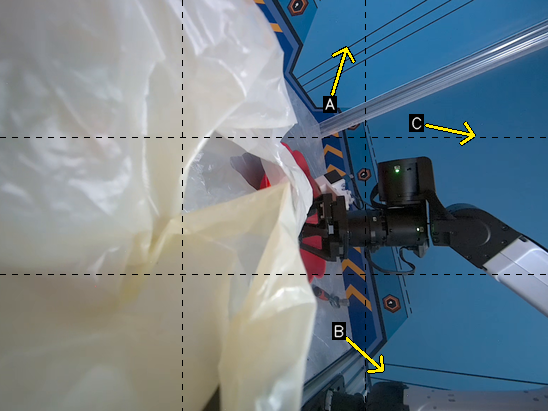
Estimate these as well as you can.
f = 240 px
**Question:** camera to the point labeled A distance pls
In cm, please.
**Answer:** 69.5

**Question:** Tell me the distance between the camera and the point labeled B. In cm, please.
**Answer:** 73.8

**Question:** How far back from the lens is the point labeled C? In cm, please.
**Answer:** 76.1

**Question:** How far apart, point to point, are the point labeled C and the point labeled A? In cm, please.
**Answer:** 43.0

